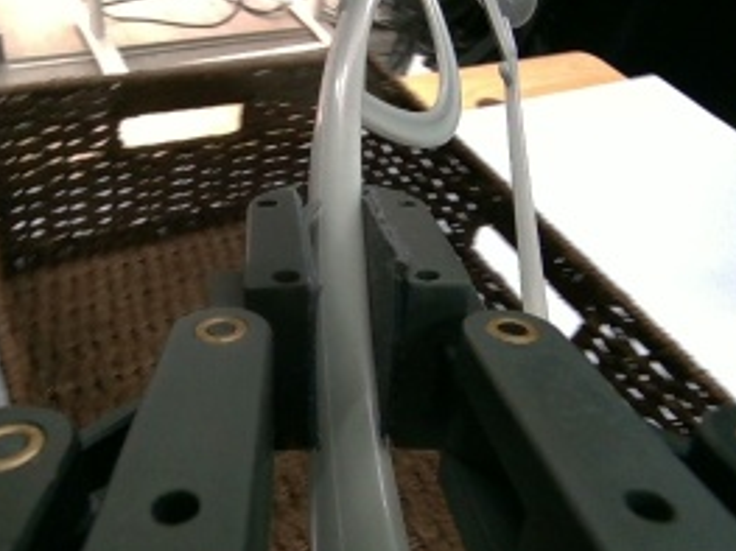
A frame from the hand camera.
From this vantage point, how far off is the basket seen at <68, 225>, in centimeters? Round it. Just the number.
37
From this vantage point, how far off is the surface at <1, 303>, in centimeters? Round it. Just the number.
23
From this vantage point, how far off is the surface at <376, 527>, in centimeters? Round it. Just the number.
8
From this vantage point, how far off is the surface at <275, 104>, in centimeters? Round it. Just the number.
40
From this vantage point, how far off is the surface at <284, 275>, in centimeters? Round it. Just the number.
9
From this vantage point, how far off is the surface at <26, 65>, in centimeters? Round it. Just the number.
166
